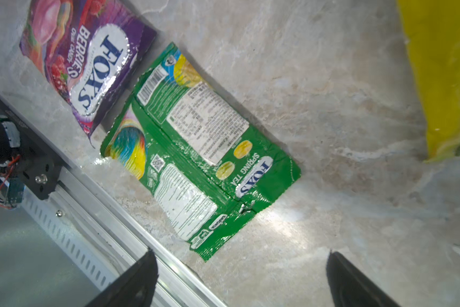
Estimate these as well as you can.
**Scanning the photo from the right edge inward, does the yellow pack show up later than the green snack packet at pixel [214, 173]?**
no

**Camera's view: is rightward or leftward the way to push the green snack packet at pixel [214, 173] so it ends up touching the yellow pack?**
rightward

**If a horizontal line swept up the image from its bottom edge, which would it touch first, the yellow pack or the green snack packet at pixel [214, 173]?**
the green snack packet

